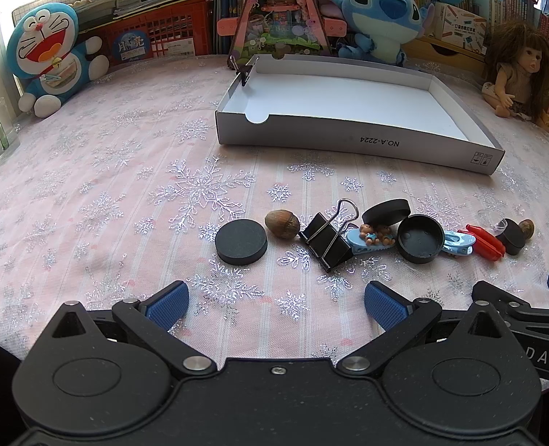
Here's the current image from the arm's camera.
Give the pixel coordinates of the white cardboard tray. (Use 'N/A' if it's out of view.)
(352, 135)
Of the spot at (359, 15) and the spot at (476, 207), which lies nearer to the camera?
The spot at (476, 207)
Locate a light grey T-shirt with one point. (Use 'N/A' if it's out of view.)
N/A
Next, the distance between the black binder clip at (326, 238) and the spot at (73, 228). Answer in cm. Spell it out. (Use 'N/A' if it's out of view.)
Twenty centimetres
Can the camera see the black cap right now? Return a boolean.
True
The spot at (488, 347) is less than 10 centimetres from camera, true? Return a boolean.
True
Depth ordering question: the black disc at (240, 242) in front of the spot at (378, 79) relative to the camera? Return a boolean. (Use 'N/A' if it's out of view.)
True
